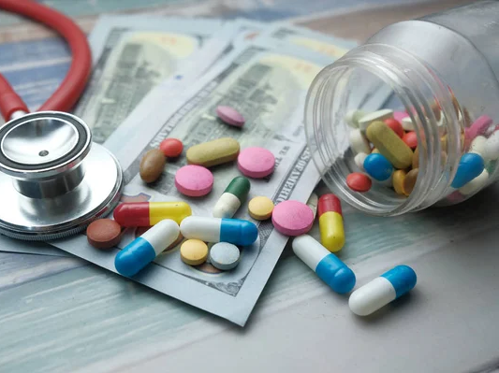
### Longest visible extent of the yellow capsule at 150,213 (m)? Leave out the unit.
0.02

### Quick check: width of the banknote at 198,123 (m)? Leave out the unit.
0.07

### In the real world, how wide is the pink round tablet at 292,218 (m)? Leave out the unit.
0.01

